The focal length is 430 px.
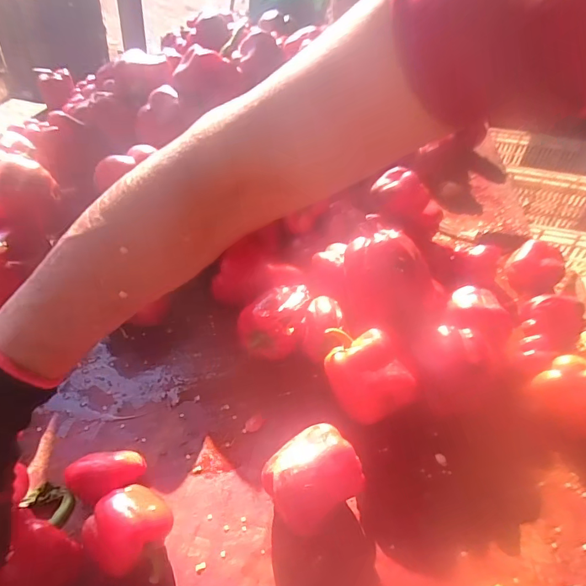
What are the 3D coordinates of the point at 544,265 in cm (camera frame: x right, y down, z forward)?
(40.6, -4.2, 72.3)

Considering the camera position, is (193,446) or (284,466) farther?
(193,446)

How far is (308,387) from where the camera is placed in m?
0.515

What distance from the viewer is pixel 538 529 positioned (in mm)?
423

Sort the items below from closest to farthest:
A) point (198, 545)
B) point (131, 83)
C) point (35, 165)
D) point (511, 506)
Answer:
point (198, 545) → point (511, 506) → point (35, 165) → point (131, 83)

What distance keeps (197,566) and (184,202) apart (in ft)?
1.014

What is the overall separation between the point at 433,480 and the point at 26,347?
1.314 feet

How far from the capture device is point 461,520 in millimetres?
420

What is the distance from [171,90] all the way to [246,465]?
21.32 inches

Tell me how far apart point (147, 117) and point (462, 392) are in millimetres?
553

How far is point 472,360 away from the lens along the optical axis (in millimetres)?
488

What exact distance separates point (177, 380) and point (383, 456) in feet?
0.825

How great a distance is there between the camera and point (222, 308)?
1.947ft

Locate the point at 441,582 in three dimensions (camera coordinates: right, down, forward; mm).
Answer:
(131, 258, 373)

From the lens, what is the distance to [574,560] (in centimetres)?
40.4

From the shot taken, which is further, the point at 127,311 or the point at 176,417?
the point at 176,417

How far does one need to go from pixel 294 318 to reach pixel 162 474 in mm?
240

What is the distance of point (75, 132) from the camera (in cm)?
63.1

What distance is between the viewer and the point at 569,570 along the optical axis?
1.302 feet

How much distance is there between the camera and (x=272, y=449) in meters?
0.456

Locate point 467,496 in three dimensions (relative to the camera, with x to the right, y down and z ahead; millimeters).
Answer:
(178, 210, 438)

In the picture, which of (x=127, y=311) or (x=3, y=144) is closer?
(x=127, y=311)

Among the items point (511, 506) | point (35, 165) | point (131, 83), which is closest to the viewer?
point (511, 506)
